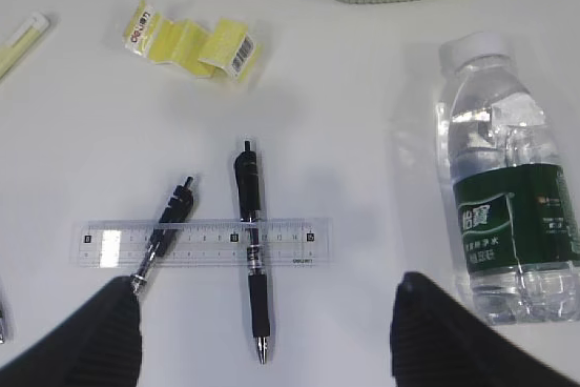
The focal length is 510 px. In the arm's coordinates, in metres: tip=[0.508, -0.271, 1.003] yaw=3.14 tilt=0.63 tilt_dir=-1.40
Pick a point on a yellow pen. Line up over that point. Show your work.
Yellow pen: pixel (35, 26)
Where the gripper would land: (299, 283)
Error right in the picture: about -0.202 m
Error up in the picture: about 0.200 m
Picture right, in the arm's axes = (cos(yaw), sin(yaw)) = (cos(3.14), sin(3.14)) = (-1.000, 0.002)
Picture up, in the arm's axes = (-sin(yaw), cos(yaw)) = (-0.002, -1.000)
Move = error right * picture right + error up * picture up = -0.202 * (-1.000, 0.002) + 0.200 * (-0.002, -1.000) = (0.202, -0.200) m
New position = tip + move = (0.508, -0.271) + (0.202, -0.200) = (0.710, -0.471) m
Distance to move = sqrt(0.202^2 + (-0.200)^2) = 0.284 m
Lined up before moving (within 0.02 m)? 0.284 >= 0.02, so no
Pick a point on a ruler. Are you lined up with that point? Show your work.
Ruler: pixel (293, 242)
Where the gripper would land: (299, 283)
Error right in the picture: about -0.003 m
Error up in the picture: about 0.027 m
Picture right, in the arm's axes = (cos(yaw), sin(yaw)) = (cos(3.14), sin(3.14)) = (-1.000, 0.002)
Picture up, in the arm's axes = (-sin(yaw), cos(yaw)) = (-0.002, -1.000)
Move = error right * picture right + error up * picture up = -0.003 * (-1.000, 0.002) + 0.027 * (-0.002, -1.000) = (0.003, -0.027) m
New position = tip + move = (0.508, -0.271) + (0.003, -0.027) = (0.511, -0.298) m
Distance to move = sqrt(0.003^2 + (-0.027)^2) = 0.027 m
Lined up (within 0.02 m)? 0.027 >= 0.02, so no
